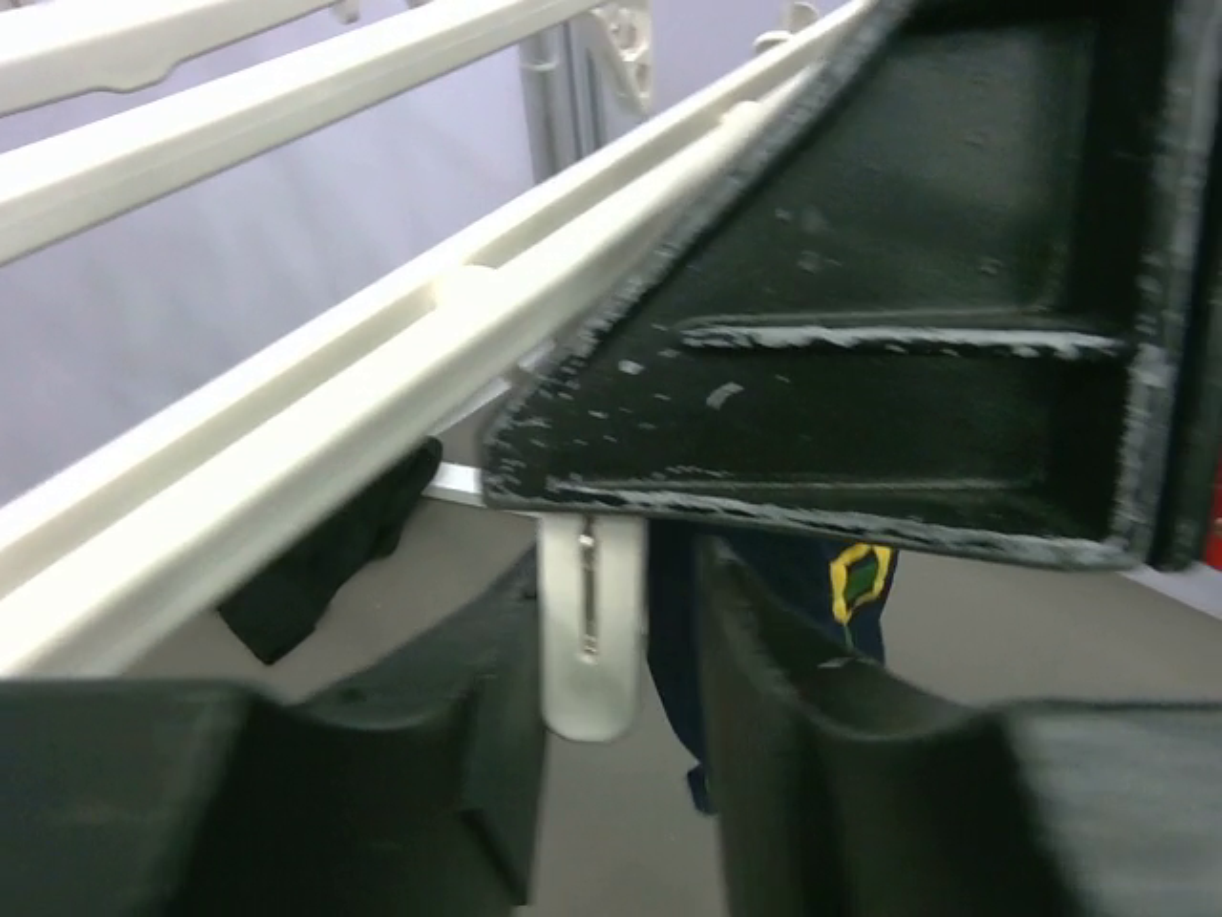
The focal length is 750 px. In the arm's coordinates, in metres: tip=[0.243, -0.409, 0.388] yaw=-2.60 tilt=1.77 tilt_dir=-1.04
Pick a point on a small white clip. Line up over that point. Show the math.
Small white clip: at (592, 554)
Going straight down, the gripper lands at: (625, 555)
Error right in the image ≈ -0.003 m
Error up in the image ≈ -0.024 m
Image right, in the arm's axes = (cos(yaw), sin(yaw)) = (cos(-2.60), sin(-2.60)) = (-0.857, -0.516)
Image up, in the arm's axes = (-sin(yaw), cos(yaw)) = (0.516, -0.857)
Move = error right × image right + error up × image up = -0.003 × (-0.857, -0.516) + (-0.024) × (0.516, -0.857) = (-0.010, 0.022) m
Goal = tip + move = (0.243, -0.409) + (-0.010, 0.022) = (0.233, -0.387) m
Length of the move = √((-0.010)² + 0.022²) = 0.024 m
Lined up before moving (within 0.02 m)? 0.024 ≥ 0.02, so no
